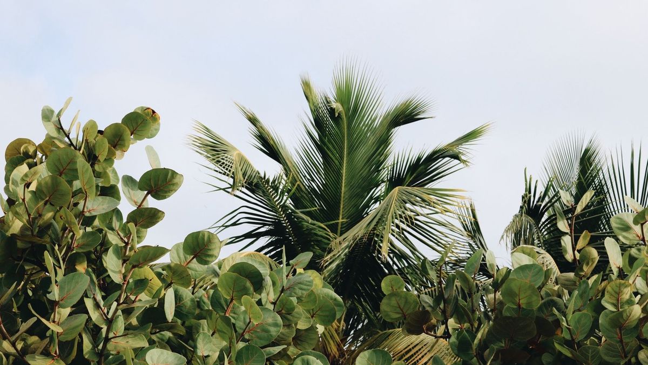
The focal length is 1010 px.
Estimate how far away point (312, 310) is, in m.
4.31
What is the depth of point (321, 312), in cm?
431.9
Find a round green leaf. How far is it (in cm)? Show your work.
Position in the image: (514, 328)
Edges: (490, 327), (535, 329)
Size in the image = sqrt((535 - 490)**2 + (329 - 327)**2) = 45 px
Real size ~ 18.0 cm
Distance from the camera = focal length * real size / size in the image = 1010 * 18.0 / 45 = 404.0 cm
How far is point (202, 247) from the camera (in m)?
4.13
